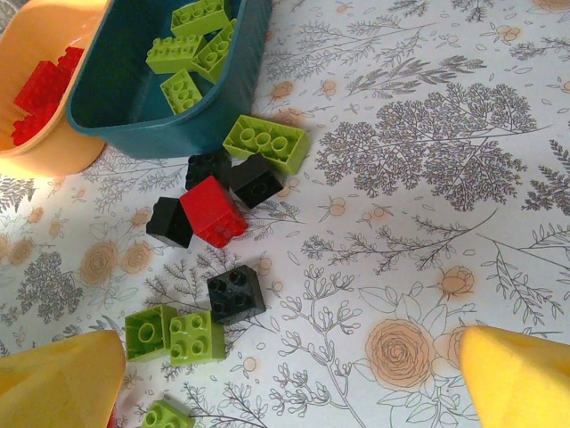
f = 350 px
the black square at (254, 183) span across: 3.1cm
the green brick at (283, 144)–the black square at (254, 183) distance: 4.3cm
